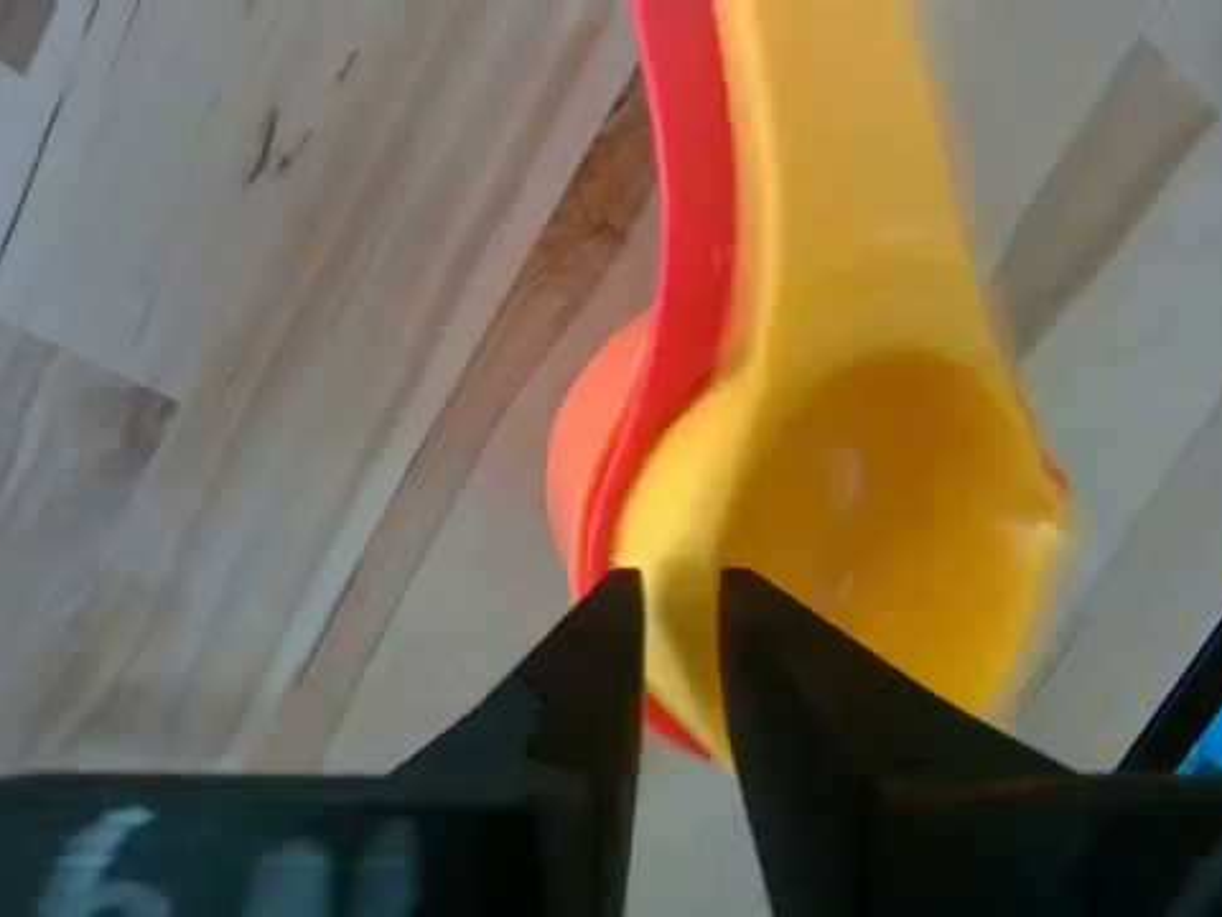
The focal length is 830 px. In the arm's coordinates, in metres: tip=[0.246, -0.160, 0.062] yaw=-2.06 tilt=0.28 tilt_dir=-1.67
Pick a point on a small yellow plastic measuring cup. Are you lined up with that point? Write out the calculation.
Small yellow plastic measuring cup: at (849, 475)
Where the gripper would land: (685, 603)
Gap right in the picture ≈ 0.031 m
Gap up in the picture ≈ 0.013 m
Picture right, in the arm's axes = (cos(yaw), sin(yaw)) = (cos(-2.06), sin(-2.06)) = (-0.470, -0.883)
Picture up, in the arm's axes = (-sin(yaw), cos(yaw)) = (0.883, -0.470)
Move = gap right × picture right + gap up × picture up = 0.031 × (-0.470, -0.883) + 0.013 × (0.883, -0.470) = (-0.003, -0.033) m
Goal = tip + move = (0.246, -0.160) + (-0.003, -0.033) = (0.243, -0.193) m
Length of the move = √((-0.003)² + (-0.033)²) = 0.033 m
Lined up (within 0.02 m)? 0.033 ≥ 0.02, so no
